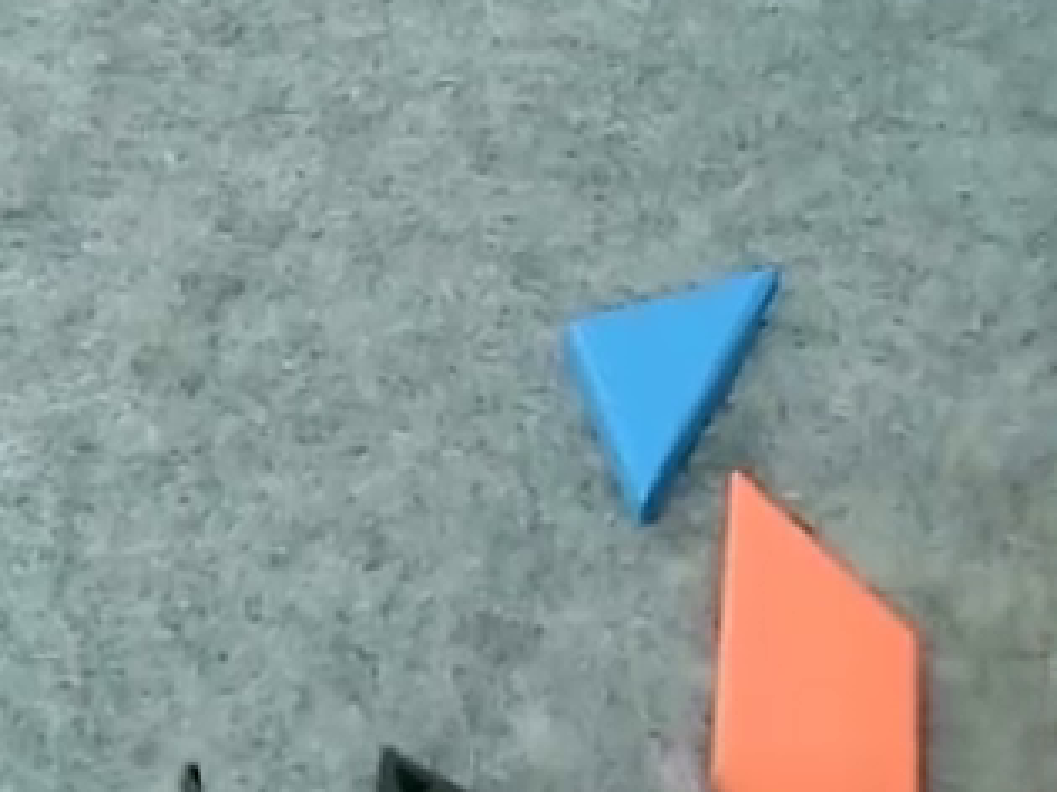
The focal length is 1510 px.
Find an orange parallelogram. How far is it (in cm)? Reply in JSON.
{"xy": [813, 666], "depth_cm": 19.7}
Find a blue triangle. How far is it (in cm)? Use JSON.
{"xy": [656, 360], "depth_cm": 22.4}
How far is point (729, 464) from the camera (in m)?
0.224
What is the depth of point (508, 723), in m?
0.209
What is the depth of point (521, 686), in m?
0.211
